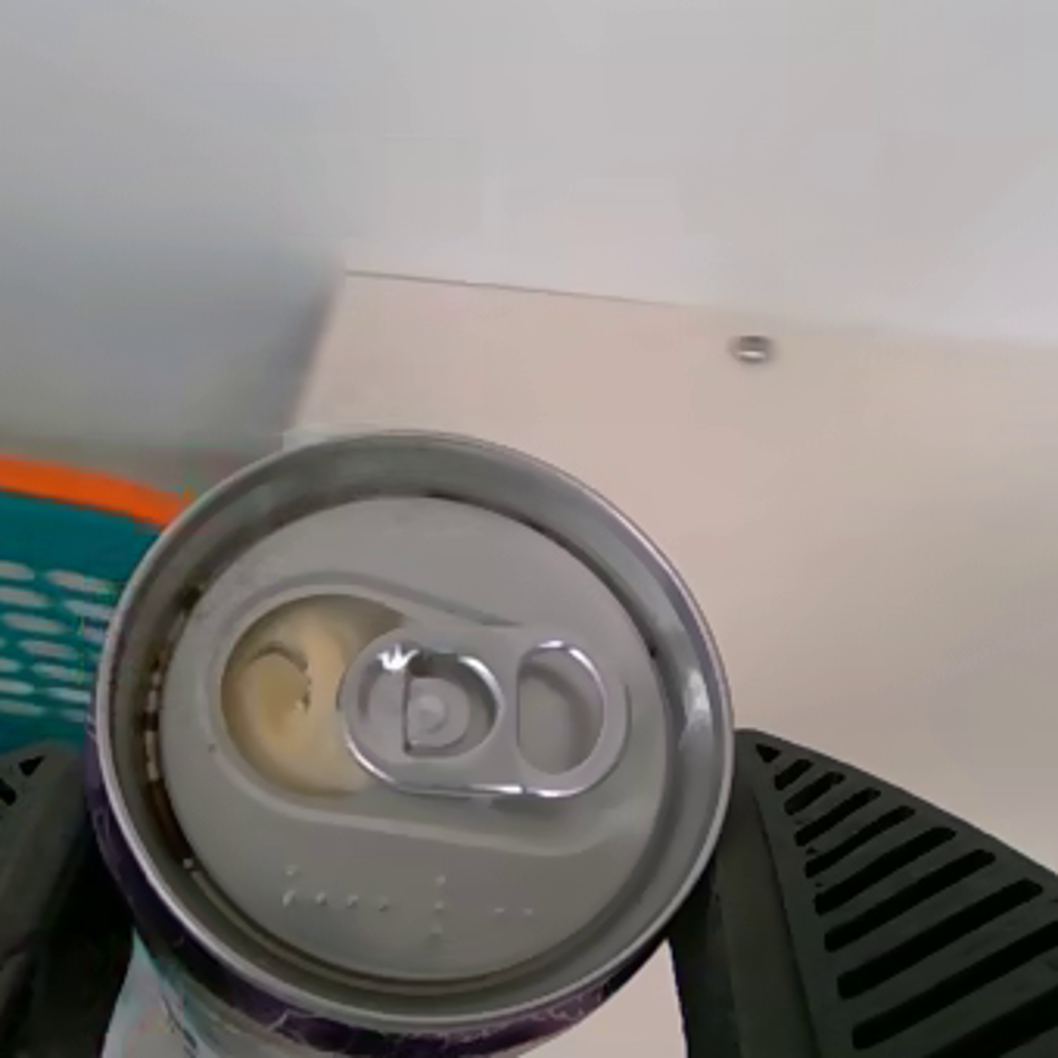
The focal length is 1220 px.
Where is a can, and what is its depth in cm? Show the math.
Location: (409, 763)
Endpoints: (287, 451), (529, 1044)
Size in pixels = sqrt((529 - 287)^2 + (1044 - 451)^2) = 640 px
Actual size: about 5.8 cm
Distance = focal length * actual size / size in pixels = 1220 * 5.8 / 640 = 11.1 cm
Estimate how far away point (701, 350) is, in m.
0.471
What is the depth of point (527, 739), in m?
0.109
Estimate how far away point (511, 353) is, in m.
0.476
